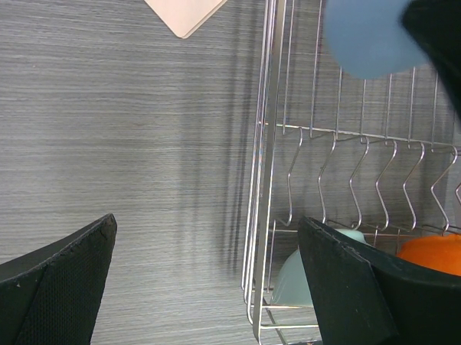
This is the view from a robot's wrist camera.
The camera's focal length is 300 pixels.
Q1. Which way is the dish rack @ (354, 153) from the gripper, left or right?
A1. Right

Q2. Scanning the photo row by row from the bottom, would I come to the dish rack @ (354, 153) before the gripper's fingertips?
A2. No

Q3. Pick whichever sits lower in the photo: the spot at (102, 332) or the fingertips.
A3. The spot at (102, 332)

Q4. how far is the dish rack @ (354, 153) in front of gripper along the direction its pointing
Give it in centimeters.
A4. 16.8 cm

